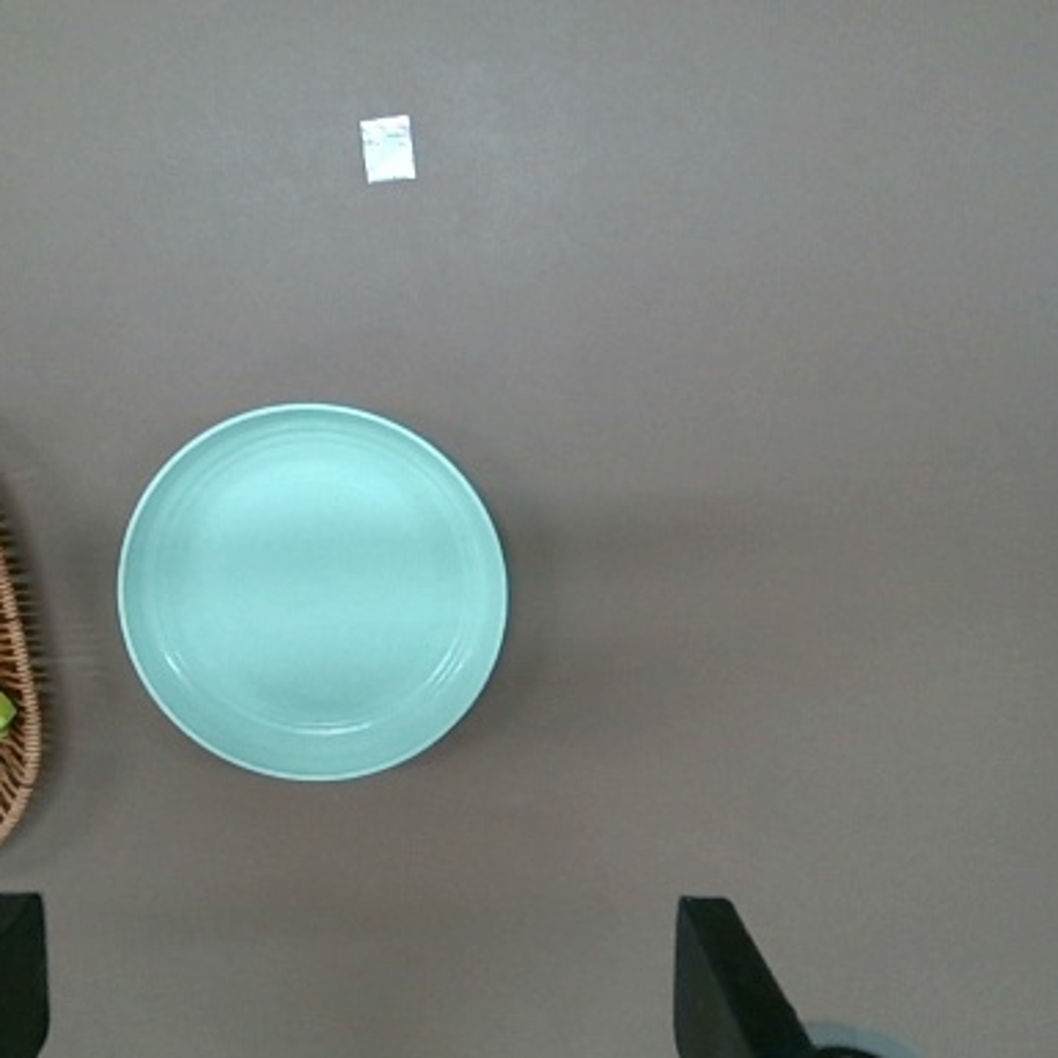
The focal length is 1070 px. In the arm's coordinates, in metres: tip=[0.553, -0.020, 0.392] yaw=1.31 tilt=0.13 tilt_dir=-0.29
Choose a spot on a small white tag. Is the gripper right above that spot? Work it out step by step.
Small white tag: pixel (388, 152)
Going straight down, the gripper lands at: (413, 473)
Error right in the image ≈ -0.008 m
Error up in the image ≈ 0.158 m
Image right, in the arm's axes = (cos(yaw), sin(yaw)) = (cos(1.31), sin(1.31)) = (0.258, 0.966)
Image up, in the arm's axes = (-sin(yaw), cos(yaw)) = (-0.966, 0.258)
Move = error right * image right + error up * image up = -0.008 * (0.258, 0.966) + 0.158 * (-0.966, 0.258) = (-0.155, 0.033) m
New position = tip + move = (0.553, -0.020) + (-0.155, 0.033) = (0.398, 0.013) m
Distance to move = sqrt((-0.155)^2 + 0.033^2) = 0.158 m
Lined up (within 0.02 m)? 0.158 >= 0.02, so no
